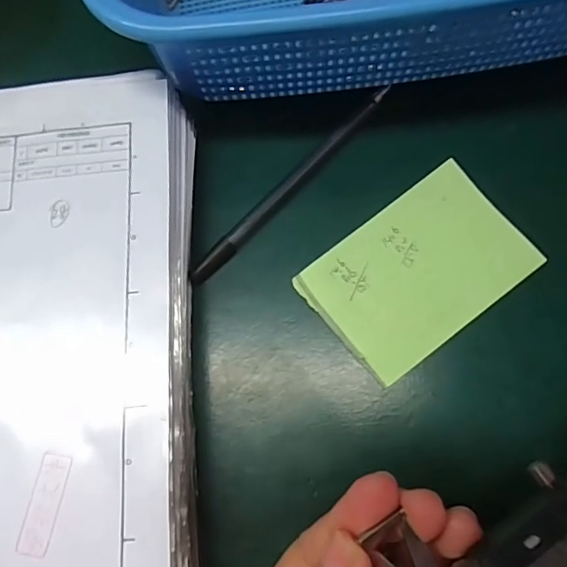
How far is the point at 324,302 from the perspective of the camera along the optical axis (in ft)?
0.76

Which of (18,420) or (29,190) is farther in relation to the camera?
(29,190)

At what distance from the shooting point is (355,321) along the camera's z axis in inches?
8.95

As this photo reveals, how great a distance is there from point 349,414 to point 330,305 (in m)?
0.05

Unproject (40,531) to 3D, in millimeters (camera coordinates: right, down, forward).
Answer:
(-90, 92, 182)

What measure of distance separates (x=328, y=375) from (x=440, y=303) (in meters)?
0.06

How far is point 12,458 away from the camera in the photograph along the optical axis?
191mm

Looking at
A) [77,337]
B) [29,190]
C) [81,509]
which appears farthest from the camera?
[29,190]

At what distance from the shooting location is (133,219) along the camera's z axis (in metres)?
0.22

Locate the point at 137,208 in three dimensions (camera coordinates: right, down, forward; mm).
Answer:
(-65, -33, 219)

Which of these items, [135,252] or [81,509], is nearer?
[81,509]

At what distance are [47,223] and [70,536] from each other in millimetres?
129

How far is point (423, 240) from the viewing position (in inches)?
9.29

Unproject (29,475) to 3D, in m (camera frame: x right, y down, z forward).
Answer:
(-0.097, 0.073, 0.188)

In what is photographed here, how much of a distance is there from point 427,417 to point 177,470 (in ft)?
0.35

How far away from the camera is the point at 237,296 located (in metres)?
0.24

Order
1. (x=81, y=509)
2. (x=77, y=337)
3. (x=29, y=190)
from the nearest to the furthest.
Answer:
(x=81, y=509) < (x=77, y=337) < (x=29, y=190)

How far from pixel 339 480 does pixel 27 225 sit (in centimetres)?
17.7

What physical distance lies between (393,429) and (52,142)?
0.666 ft

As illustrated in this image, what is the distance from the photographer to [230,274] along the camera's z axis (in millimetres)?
242

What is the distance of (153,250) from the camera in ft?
0.69

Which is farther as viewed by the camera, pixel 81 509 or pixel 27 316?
pixel 27 316

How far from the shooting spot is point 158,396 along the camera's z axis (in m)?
0.19
